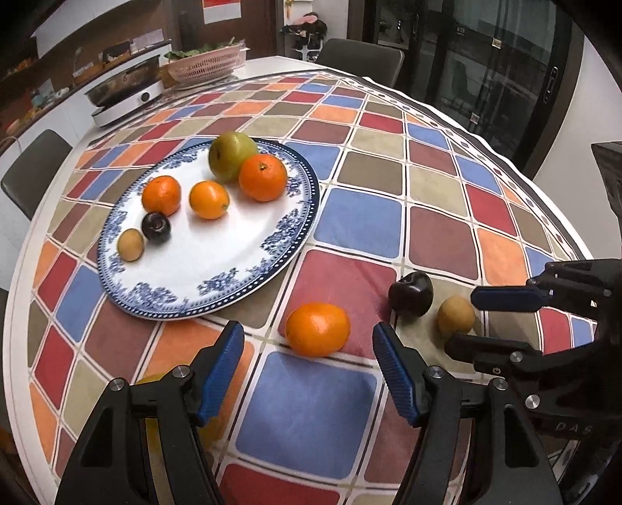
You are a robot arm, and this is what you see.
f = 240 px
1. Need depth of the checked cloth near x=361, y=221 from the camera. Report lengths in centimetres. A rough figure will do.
19 cm.
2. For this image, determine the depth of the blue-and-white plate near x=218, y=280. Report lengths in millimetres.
149 mm.
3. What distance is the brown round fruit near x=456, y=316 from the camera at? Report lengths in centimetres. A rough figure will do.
12 cm.
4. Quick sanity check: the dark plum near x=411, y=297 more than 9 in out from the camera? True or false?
False.
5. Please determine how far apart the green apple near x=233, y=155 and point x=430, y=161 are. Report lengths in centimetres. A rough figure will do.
23 cm.
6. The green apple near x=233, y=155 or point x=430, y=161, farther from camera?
Point x=430, y=161.
